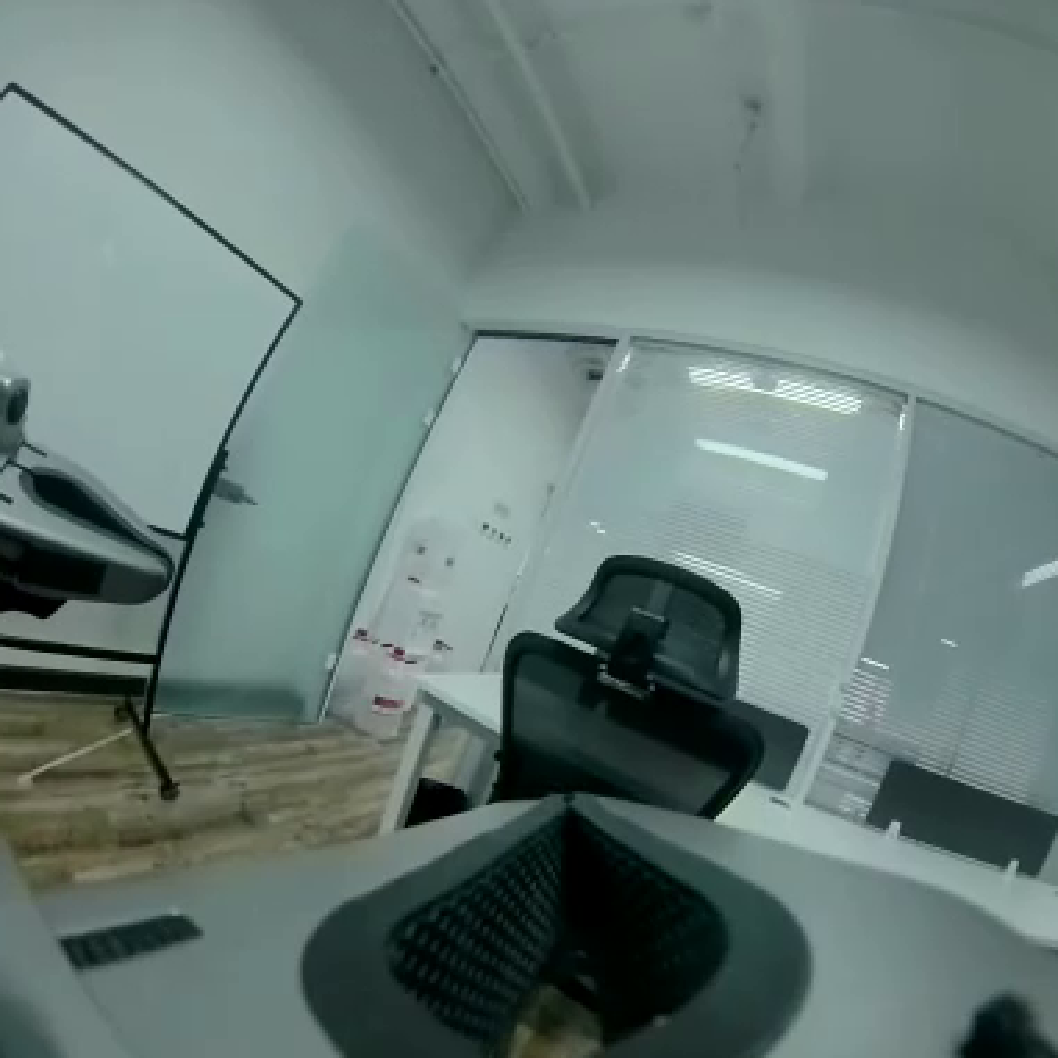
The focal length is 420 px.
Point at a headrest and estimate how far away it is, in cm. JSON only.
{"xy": [662, 620], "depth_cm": 68.3}
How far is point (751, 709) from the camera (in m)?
1.419
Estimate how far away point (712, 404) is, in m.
1.718
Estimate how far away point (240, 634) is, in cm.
177.5
